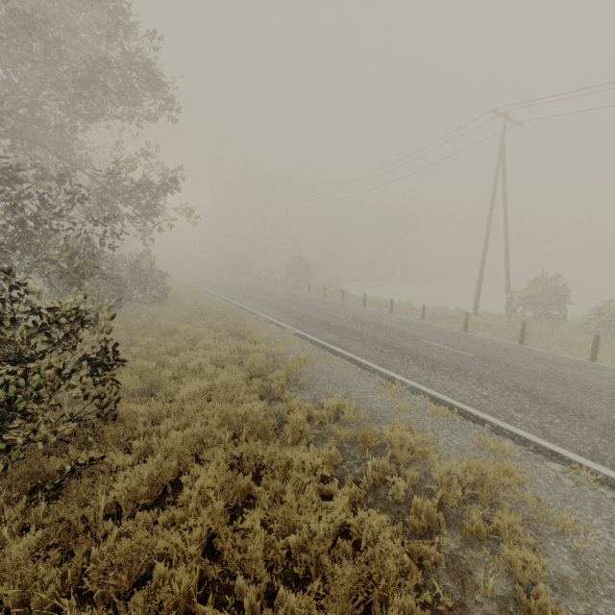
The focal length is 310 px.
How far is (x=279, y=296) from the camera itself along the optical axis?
80.9 ft

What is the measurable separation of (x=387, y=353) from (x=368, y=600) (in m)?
8.00

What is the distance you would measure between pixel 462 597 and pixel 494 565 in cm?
59

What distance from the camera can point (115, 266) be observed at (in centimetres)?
1533

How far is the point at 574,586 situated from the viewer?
344cm

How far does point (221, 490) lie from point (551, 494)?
5072 millimetres

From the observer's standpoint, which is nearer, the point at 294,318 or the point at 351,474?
the point at 351,474

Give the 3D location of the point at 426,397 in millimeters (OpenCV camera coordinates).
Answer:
(3017, 2284, 7816)

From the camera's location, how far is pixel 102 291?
14.3 m

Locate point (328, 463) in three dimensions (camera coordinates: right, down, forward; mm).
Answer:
(353, 2668, 5254)

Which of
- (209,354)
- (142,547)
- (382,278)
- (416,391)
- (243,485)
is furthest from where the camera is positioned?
(382,278)

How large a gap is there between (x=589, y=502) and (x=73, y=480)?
797cm

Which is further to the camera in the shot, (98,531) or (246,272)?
(246,272)

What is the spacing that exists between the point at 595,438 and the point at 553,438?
798mm

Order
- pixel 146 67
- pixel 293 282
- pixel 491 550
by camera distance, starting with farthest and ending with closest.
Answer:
pixel 293 282 → pixel 146 67 → pixel 491 550

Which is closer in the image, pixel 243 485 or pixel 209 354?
pixel 243 485

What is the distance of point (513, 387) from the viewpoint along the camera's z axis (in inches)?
322

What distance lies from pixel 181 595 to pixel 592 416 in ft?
27.5

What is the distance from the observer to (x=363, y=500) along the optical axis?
459 centimetres

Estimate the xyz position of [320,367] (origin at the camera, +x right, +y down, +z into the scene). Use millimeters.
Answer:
(421, 1949, 9977)

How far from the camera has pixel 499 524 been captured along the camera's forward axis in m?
3.77

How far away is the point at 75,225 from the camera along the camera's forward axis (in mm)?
8867

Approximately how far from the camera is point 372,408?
7.35 meters
